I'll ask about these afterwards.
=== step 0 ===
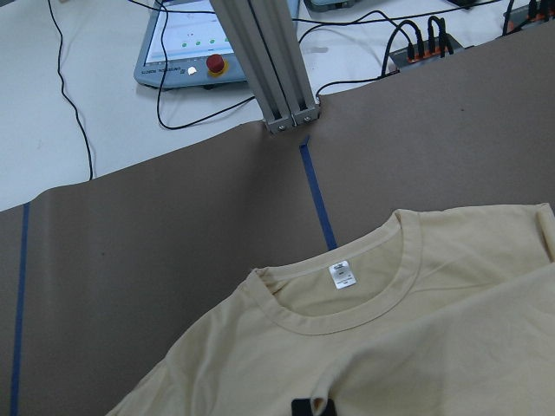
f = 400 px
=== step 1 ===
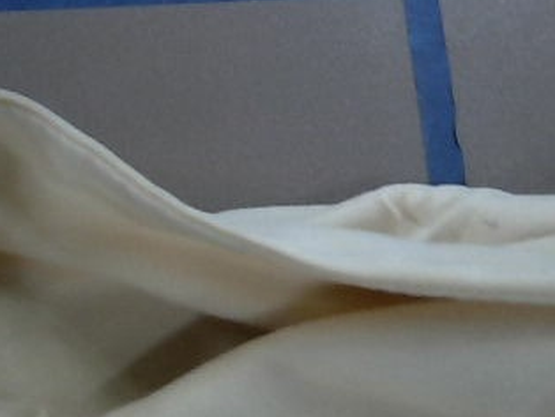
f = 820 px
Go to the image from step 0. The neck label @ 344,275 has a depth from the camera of 41.3 centimeters.
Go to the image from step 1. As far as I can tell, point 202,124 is 21.0 centimeters from the camera.
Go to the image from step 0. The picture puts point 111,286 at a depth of 47.7 centimeters.
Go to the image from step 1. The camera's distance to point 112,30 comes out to 21.6 centimeters.
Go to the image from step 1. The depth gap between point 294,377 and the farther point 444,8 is 4.2 centimeters.
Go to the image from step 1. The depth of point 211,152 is 20.8 centimeters.
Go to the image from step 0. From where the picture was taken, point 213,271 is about 45.2 centimeters away.
